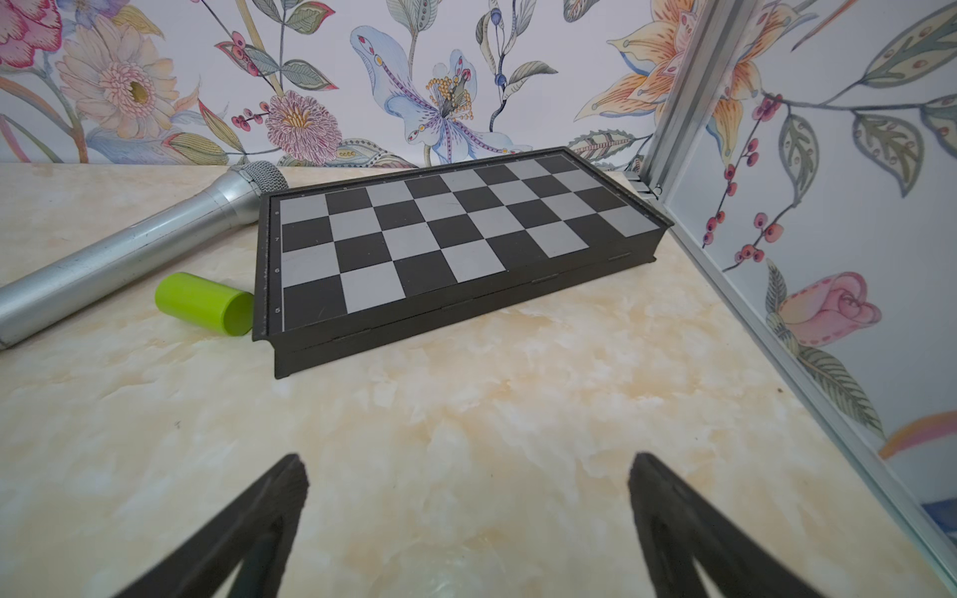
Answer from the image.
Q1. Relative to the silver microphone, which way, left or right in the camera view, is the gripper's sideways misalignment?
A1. right

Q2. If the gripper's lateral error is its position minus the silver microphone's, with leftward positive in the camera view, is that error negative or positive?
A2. negative

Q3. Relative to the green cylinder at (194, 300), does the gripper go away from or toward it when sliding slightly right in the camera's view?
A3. away from

